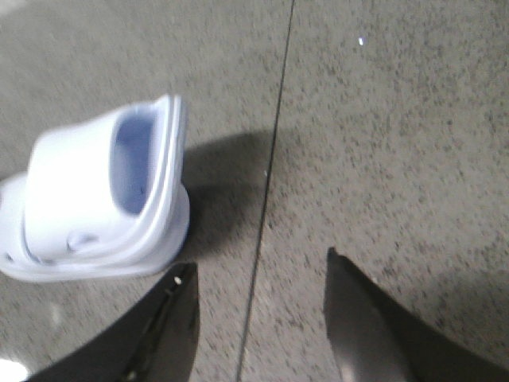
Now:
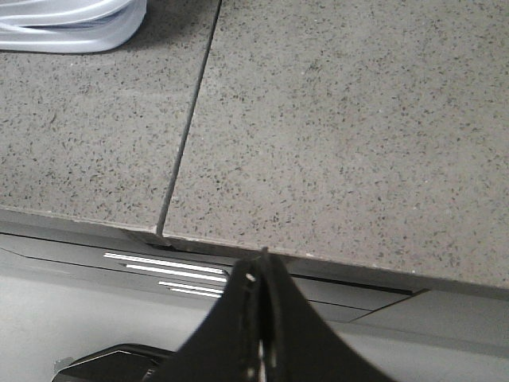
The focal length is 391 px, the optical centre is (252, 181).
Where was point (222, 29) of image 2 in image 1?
[270, 226]
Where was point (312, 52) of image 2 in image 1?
[383, 246]
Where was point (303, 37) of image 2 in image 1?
[368, 224]
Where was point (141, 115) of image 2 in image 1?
hidden
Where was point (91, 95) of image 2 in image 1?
hidden
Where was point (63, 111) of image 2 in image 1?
hidden
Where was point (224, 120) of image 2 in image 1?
[281, 361]
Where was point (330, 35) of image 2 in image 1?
[404, 217]
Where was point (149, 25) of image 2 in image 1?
[197, 230]
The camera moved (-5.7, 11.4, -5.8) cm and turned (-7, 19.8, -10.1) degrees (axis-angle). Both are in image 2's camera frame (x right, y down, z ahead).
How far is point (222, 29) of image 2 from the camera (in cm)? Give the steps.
Match in image 1: (270, 226)
Lens distortion: small
Without the rotation = (270, 226) rotated by (7, -19.8, 10.1) degrees = (128, 169)
Shift in y = 169 - 29 = 140 px
Pixels from centre = 169 - 181 = -12 px
Depth = (focal length * move down - pixels from centre * move ahead) / shift = (391 * 11.4 - (-12) * (-5.8)) / 140 = (4457.4 - 69.6) / 140 = 4387.8 / 140 = 31.3 cm
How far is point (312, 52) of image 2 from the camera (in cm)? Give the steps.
Match in image 1: (383, 246)
Lens distortion: small
Without the rotation = (383, 246) rotated by (7, -19.8, 10.1) degrees = (235, 205)
Shift in y = 205 - 52 = 153 px
Pixels from centre = 205 - 181 = 24 px
Depth = (focal length * move down - pixels from centre * move ahead) / shift = (391 * 11.4 - 24 * (-5.8)) / 153 = (4457.4 - (-139.2)) / 153 = 4596.6 / 153 = 30.0 cm
